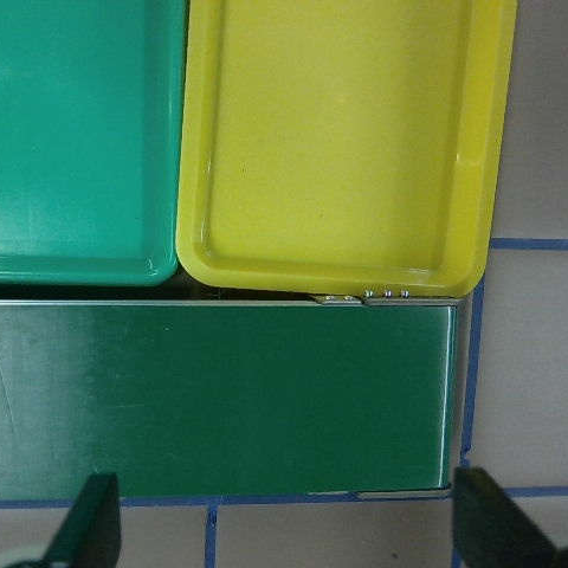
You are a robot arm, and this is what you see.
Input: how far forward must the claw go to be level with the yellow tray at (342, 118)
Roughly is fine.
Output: 33 centimeters
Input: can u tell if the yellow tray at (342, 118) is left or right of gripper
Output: right
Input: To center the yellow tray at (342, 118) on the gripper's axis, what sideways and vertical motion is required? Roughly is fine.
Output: right: 7 centimeters, up: 16 centimeters
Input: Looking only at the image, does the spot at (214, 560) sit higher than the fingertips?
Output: no
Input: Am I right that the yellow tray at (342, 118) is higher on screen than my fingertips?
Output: yes
